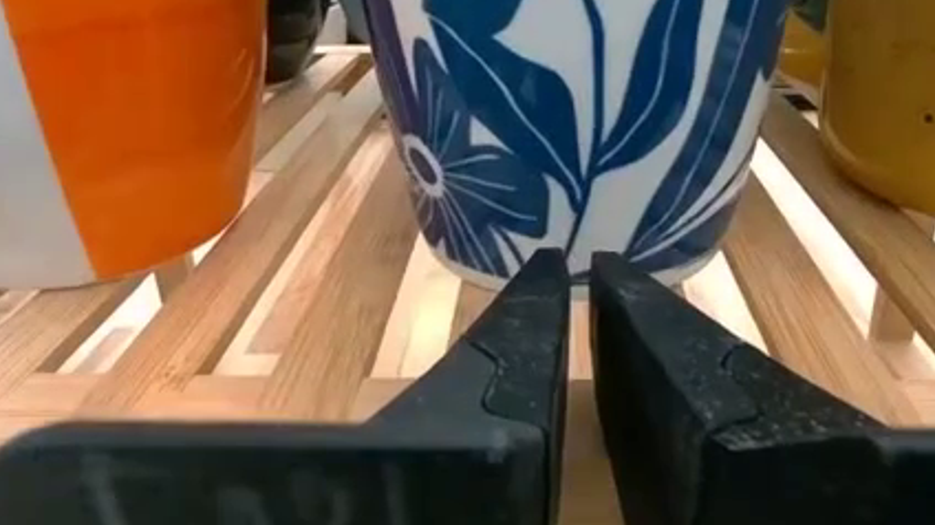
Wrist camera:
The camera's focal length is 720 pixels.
How far is it from the fingertips to the white mug at (581,3)? Tell me briefly. Estimated at 4 cm.
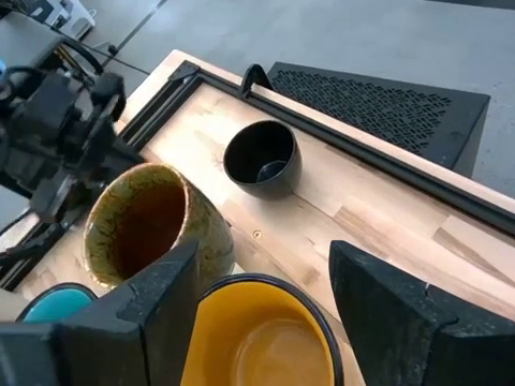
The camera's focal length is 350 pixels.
How far is it from the fingertips to the brown mug at (149,224)? Tell me briefly. Estimated at 22 cm.
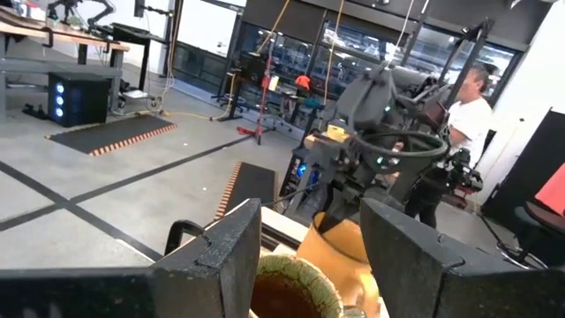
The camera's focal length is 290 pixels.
How far is it from the fingertips to the brown mug at (287,287)? Tell me briefly. Estimated at 23 cm.
